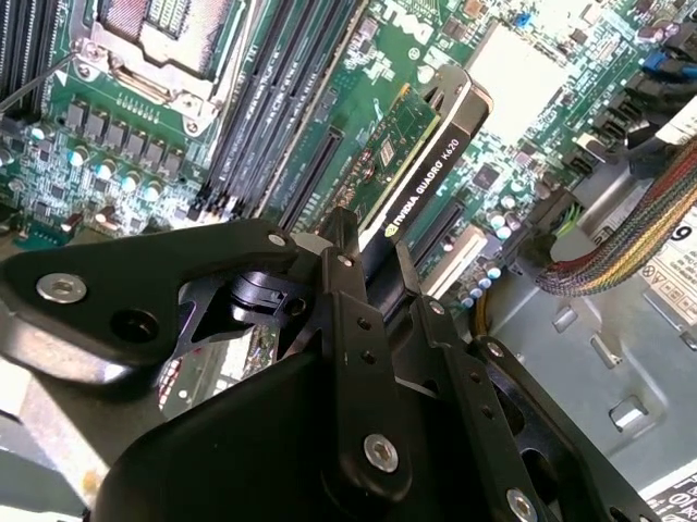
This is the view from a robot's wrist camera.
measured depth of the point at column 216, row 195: 245 mm.
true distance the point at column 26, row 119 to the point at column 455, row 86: 223 mm.
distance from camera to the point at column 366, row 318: 94 mm.
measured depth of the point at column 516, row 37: 203 mm.
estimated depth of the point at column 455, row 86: 127 mm.
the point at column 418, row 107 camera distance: 139 mm.
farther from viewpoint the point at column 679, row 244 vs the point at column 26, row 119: The point at column 26, row 119.
